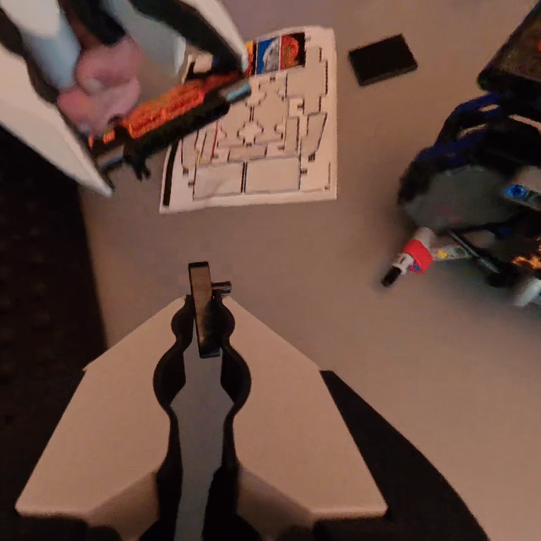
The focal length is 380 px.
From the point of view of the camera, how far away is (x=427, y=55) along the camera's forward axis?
0.897 ft

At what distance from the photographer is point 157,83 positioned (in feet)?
1.009

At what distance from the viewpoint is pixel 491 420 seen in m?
0.161

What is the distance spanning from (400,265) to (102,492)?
0.163 metres

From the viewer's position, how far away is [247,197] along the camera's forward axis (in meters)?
0.237

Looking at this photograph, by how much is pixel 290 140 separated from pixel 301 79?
51 mm

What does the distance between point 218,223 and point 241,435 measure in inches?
6.75

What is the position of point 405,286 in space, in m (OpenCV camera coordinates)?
(0.062, 0.010, 0.196)

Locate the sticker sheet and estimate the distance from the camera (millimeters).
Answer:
(283,158), 249 millimeters

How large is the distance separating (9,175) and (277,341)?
0.253 metres

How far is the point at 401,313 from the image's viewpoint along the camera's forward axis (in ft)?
0.620

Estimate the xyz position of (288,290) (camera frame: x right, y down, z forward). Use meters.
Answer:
(0.007, 0.013, 0.202)

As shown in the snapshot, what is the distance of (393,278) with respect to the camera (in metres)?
0.188

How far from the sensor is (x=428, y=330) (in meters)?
0.183

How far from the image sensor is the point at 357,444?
0.075 metres
